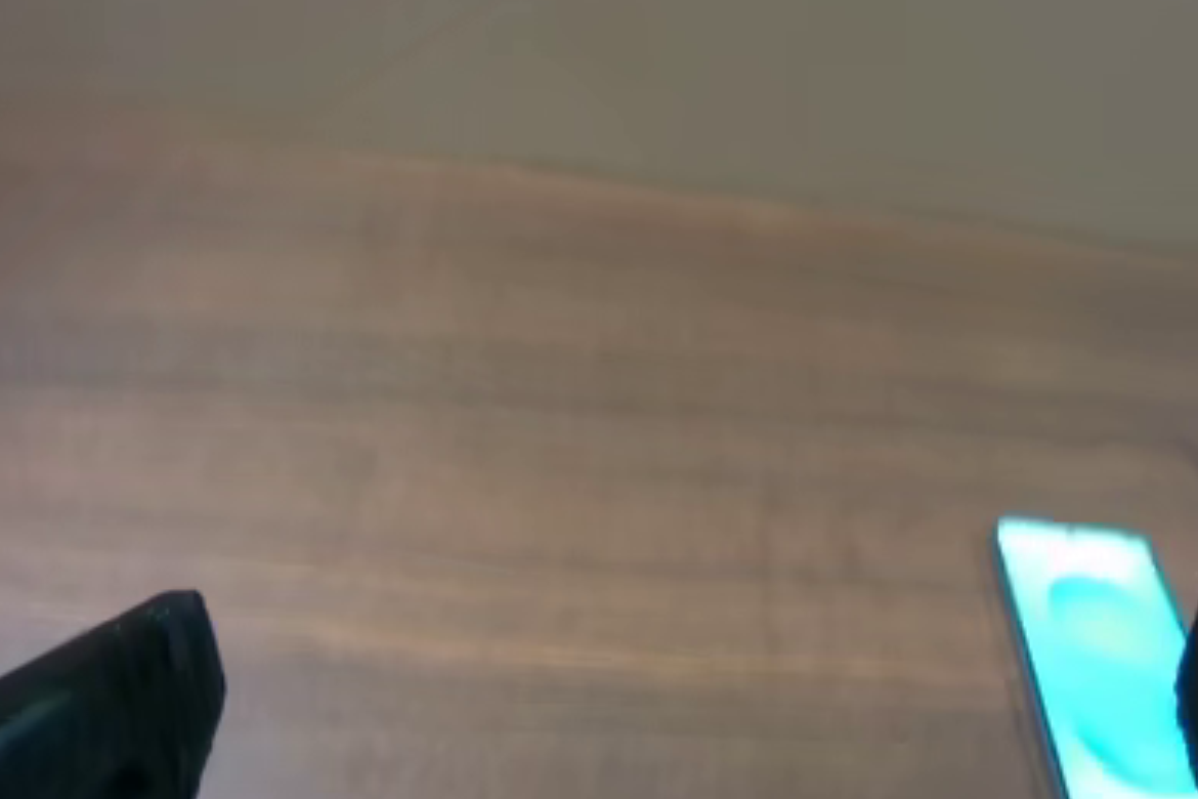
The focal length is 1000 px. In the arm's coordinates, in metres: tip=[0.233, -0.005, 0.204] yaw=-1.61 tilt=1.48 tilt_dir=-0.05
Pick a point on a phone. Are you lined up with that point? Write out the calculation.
Phone: pixel (1095, 613)
Going straight down, the gripper lands: below the picture
Gap right in the picture ≈ 0.186 m
Gap up in the picture ≈ 0.206 m
Picture right, in the arm's axes = (cos(yaw), sin(yaw)) = (cos(-1.61), sin(-1.61)) = (-0.039, -0.999)
Picture up, in the arm's axes = (-sin(yaw), cos(yaw)) = (0.999, -0.039)
Move = gap right × picture right + gap up × picture up = 0.186 × (-0.039, -0.999) + 0.206 × (0.999, -0.039) = (0.199, -0.194) m
Target = tip + move = (0.233, -0.005) + (0.199, -0.194) = (0.432, -0.199) m
Distance to move = √(0.199² + (-0.194)²) = 0.278 m
Lined up (within 0.02 m)? 0.278 ≥ 0.02, so no
